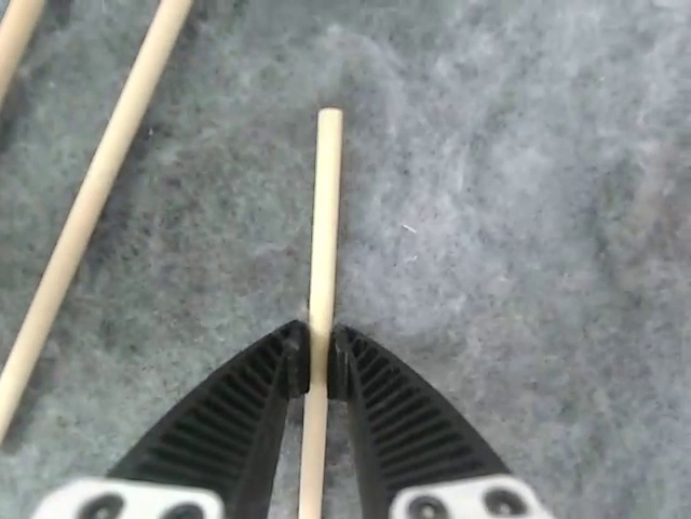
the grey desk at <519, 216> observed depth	14.0 centimeters
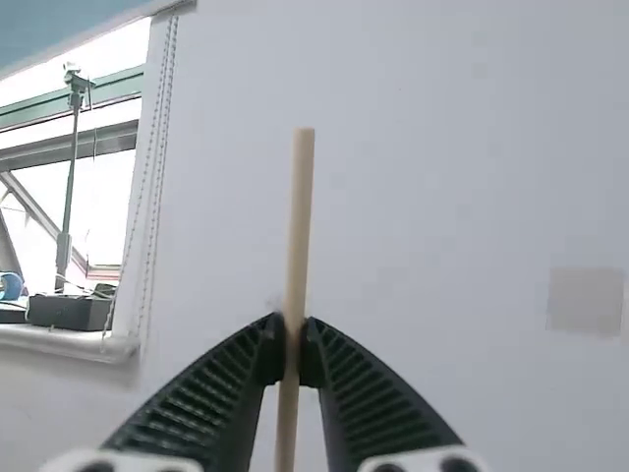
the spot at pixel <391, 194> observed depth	44.1 centimeters
